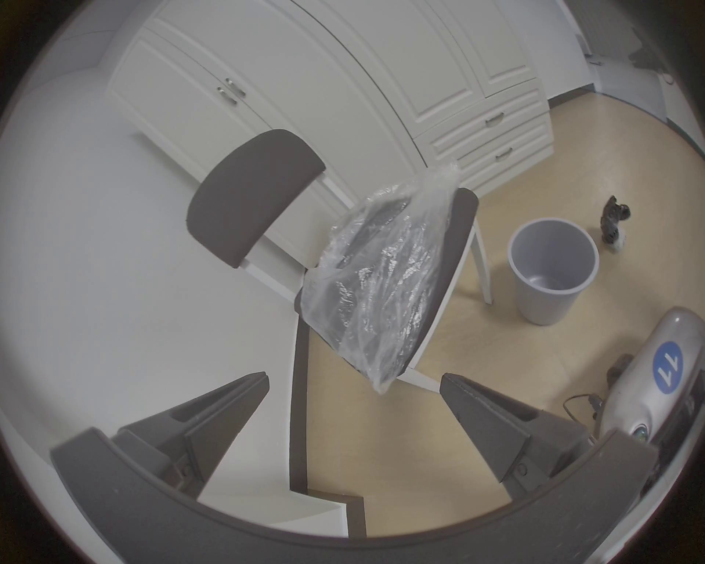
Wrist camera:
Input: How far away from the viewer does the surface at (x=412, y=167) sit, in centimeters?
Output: The depth is 71.9 centimeters.
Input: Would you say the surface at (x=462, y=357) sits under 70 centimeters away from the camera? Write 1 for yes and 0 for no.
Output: 1
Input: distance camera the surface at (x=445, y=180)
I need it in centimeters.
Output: Depth: 31.0 centimeters.
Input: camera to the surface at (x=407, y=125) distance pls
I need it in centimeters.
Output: Around 59.2 centimeters.
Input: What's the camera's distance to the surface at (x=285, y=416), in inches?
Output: 27.4 inches from the camera.
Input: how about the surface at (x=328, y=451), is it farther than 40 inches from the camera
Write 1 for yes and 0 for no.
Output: 0
